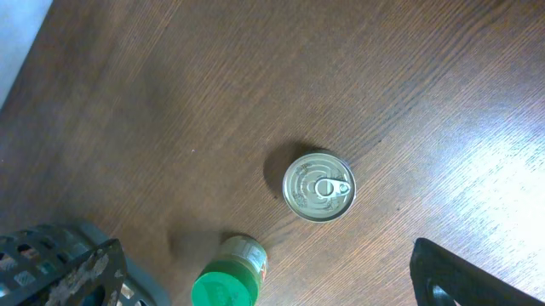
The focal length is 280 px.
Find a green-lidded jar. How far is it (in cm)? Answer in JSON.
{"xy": [227, 284], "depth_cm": 27.4}
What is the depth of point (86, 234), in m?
0.387
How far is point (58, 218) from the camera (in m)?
0.409
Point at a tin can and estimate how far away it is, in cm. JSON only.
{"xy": [318, 184], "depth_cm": 29.1}
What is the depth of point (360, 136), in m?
0.304
